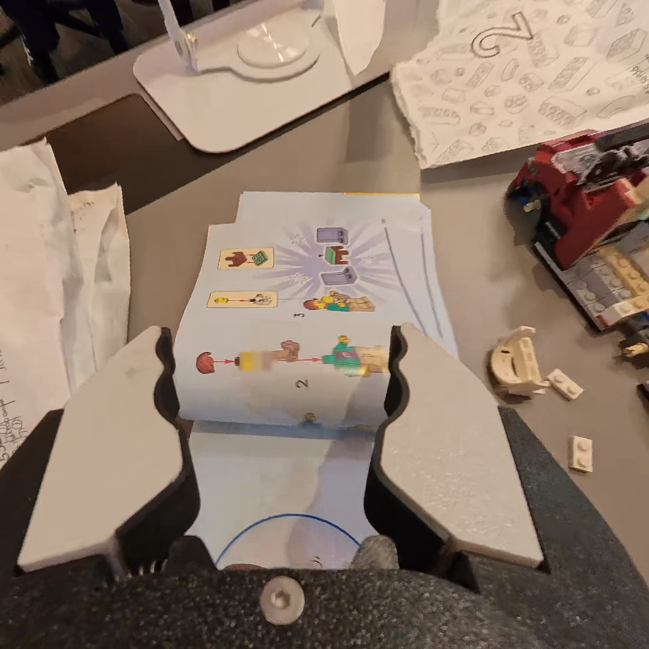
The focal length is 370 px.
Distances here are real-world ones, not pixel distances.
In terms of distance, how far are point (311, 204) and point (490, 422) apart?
0.213 meters

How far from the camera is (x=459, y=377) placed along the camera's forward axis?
0.101 metres

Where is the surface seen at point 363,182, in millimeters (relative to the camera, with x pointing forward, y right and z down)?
(278, 26, -101)

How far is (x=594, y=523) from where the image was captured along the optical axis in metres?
0.066

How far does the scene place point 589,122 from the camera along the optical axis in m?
0.276

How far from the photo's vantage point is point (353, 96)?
0.323 meters

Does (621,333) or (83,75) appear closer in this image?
(621,333)

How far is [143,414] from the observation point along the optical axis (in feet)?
0.260

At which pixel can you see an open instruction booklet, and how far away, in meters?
(287, 275), 0.220 meters

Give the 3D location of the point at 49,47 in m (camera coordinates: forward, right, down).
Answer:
(1.631, -1.257, -1.251)

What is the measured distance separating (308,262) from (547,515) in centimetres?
18.5

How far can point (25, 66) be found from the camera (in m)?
1.833

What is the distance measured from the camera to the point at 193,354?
0.168 metres

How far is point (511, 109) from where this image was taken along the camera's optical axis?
0.972ft

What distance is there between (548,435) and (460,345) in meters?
0.062

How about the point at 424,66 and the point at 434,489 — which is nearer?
the point at 434,489

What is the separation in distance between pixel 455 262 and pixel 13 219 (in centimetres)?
24.3
